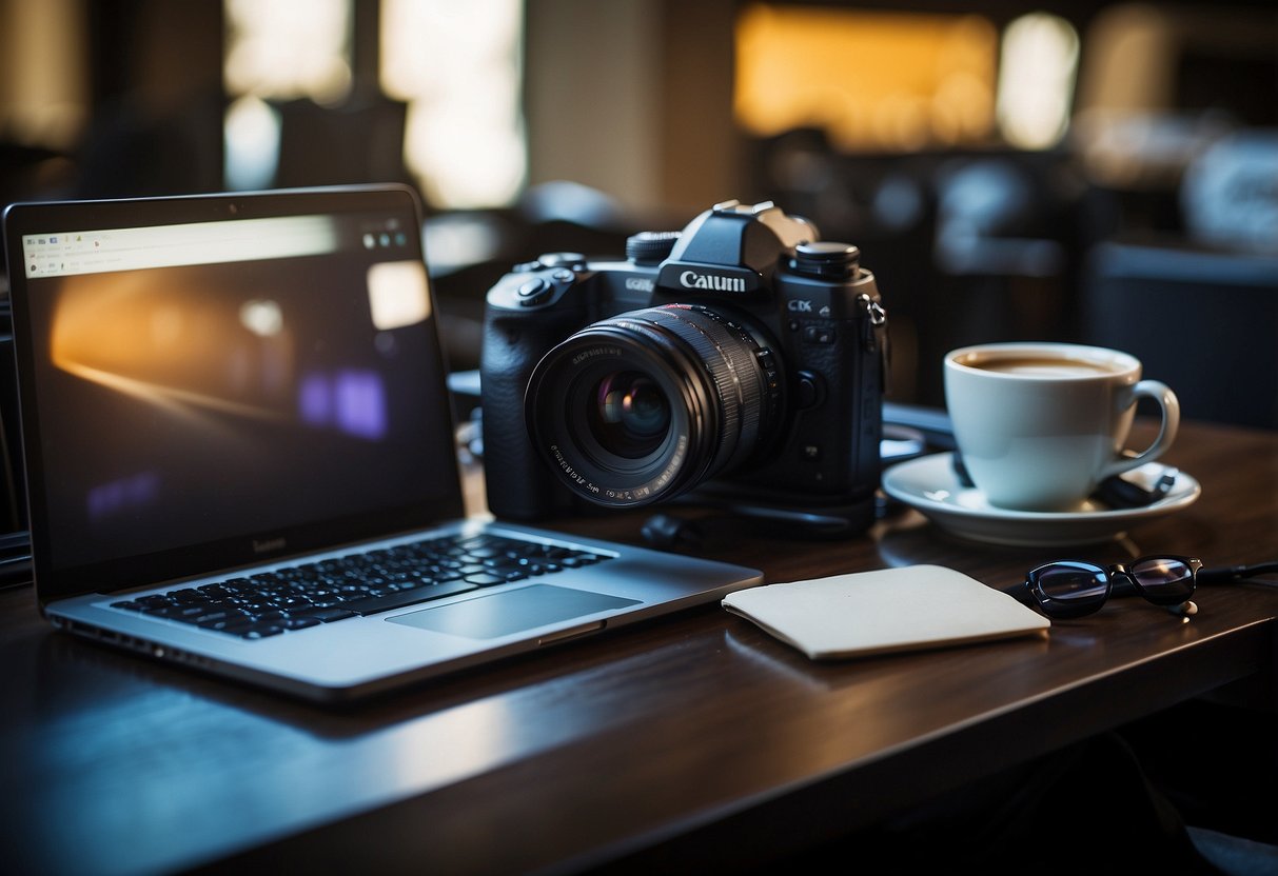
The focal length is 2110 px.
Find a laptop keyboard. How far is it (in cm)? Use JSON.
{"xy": [357, 583], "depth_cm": 79.4}
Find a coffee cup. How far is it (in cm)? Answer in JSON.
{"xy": [1049, 419], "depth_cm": 86.7}
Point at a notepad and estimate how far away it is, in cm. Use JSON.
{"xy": [886, 612], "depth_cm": 76.1}
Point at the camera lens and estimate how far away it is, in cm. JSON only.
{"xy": [652, 403], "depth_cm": 86.0}
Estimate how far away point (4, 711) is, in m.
0.689
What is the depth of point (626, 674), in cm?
72.2
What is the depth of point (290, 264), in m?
0.858
